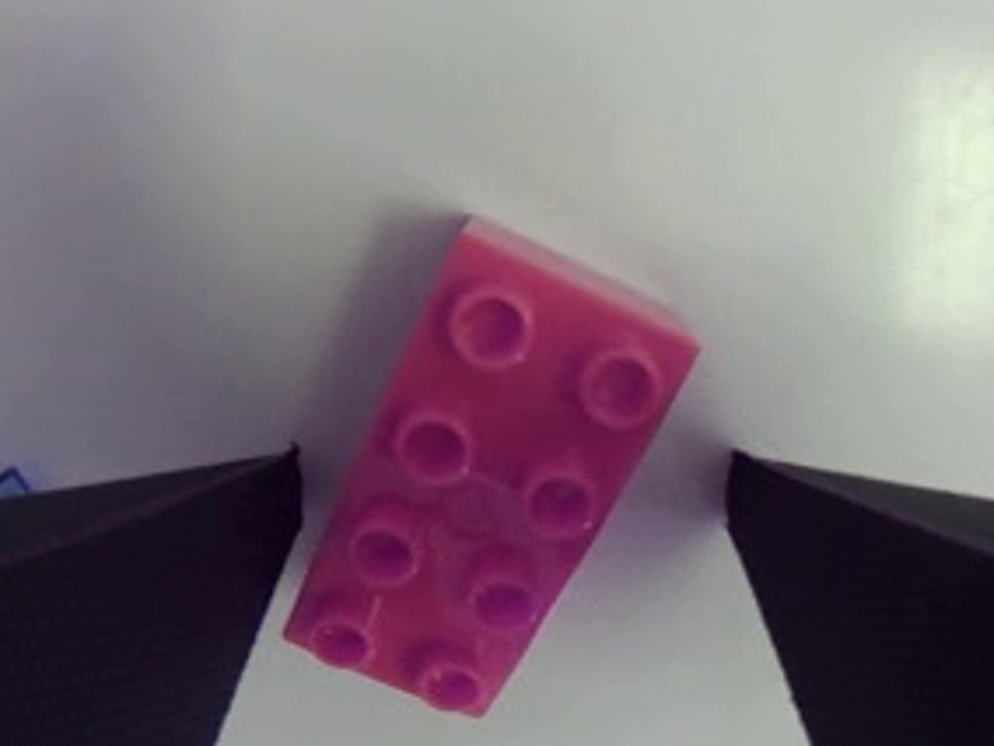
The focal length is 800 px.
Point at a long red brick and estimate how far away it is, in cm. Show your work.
Location: (484, 467)
Opposite edges: (368, 424), (596, 531)
Size in pixels = √((596 - 368)² + (531 - 424)²) = 252 px
Actual size ≈ 3.3 cm
Distance = focal length × actual size / size in pixels = 800 × 3.3 / 252 = 10.5 cm
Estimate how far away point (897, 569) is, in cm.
7.1
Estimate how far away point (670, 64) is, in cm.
10.3
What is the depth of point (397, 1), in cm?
10.2
